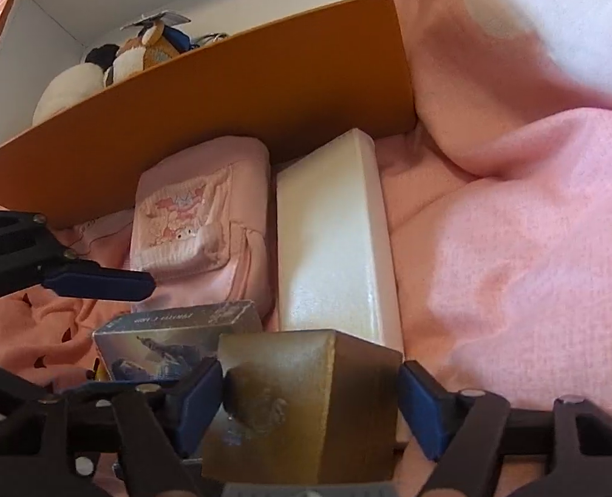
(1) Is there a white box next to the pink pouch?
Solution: Yes, right beside it.
(2) How far back from the lens is the white box @ (x=332, y=243) in millimeters?
Solution: Somewhere near 213mm.
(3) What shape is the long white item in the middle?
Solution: A long rectangular box.
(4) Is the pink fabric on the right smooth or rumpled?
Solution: It's rumpled, with soft folds.
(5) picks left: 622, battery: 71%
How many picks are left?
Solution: 622 picks
(6) Nearer to camera: the printed card box @ (x=175, y=339), or the pink pouch @ (x=197, y=224)?
Solution: The nearer one is the printed card box.
